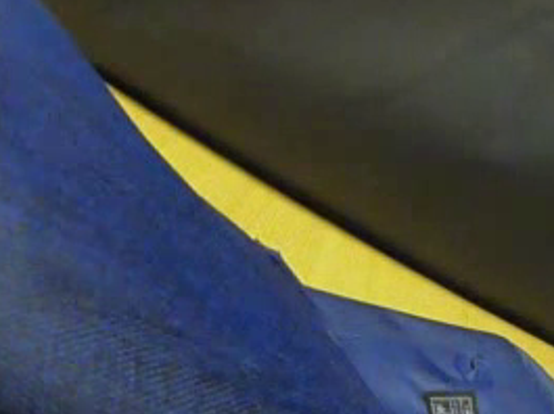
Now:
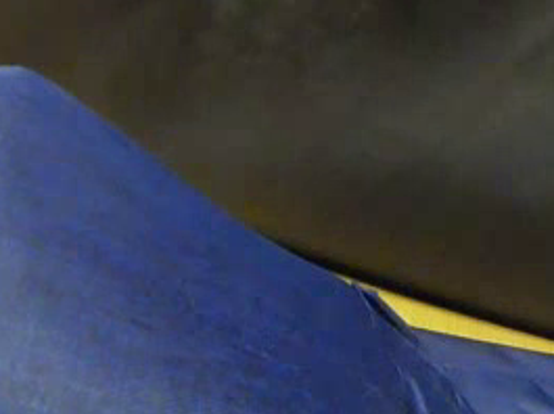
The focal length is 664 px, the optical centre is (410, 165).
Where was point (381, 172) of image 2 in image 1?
[343, 95]
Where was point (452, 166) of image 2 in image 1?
[418, 105]
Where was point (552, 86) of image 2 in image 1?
[546, 50]
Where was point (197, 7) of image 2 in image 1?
out of view
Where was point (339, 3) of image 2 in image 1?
out of view
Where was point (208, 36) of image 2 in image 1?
out of view
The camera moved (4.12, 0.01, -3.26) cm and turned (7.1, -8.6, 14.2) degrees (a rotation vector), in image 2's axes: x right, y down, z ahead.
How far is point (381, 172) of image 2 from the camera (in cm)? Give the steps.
Match in image 1: (343, 95)
Lens distortion: too large to triangulate
Estimated depth ≈ 53.4 cm
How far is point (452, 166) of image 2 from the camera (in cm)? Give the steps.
Match in image 1: (418, 105)
Lens distortion: too large to triangulate
Estimated depth ≈ 52.8 cm
